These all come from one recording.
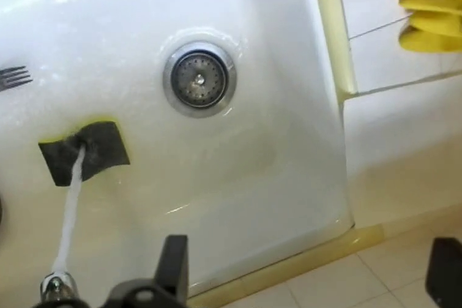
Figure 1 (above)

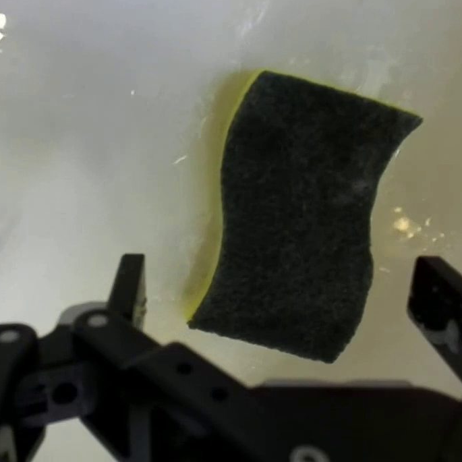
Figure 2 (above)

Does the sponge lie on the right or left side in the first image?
Left
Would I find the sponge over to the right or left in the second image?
Right
